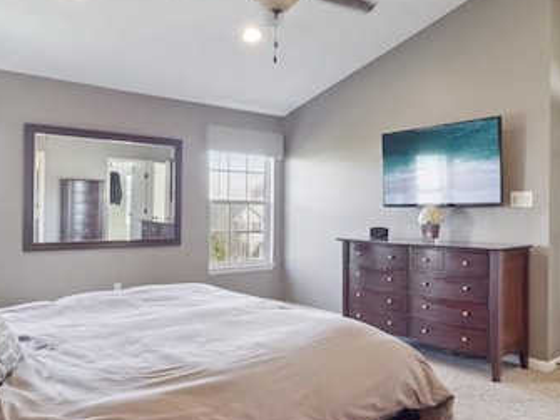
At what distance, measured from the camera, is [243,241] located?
5944mm

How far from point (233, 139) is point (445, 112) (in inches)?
95.7

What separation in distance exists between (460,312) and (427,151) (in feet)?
4.82

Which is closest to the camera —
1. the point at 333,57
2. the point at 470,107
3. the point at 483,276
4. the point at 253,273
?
the point at 483,276

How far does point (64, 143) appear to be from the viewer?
4.80 metres

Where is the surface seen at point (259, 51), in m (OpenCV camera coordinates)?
(-0.17, -1.48, 4.58)

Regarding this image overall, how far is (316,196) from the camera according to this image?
567cm

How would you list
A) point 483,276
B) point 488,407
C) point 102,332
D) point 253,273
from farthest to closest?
point 253,273
point 483,276
point 488,407
point 102,332

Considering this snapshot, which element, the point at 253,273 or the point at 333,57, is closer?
the point at 333,57

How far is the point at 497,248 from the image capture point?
3411 millimetres

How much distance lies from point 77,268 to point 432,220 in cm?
333

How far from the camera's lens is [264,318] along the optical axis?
233 centimetres

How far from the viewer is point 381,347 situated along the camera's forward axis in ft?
6.60

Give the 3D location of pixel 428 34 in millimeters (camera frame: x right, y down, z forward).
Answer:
(1400, -1638, 4441)

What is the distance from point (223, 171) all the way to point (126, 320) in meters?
3.54

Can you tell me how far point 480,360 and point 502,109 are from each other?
208 centimetres

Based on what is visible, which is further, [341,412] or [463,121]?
[463,121]

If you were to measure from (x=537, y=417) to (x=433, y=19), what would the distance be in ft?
11.1

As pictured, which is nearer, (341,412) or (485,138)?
(341,412)

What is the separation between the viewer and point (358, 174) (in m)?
5.15

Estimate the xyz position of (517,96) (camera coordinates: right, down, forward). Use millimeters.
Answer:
(1923, -919, 3772)

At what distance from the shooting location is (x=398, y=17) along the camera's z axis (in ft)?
13.9

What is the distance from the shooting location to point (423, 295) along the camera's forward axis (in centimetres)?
387
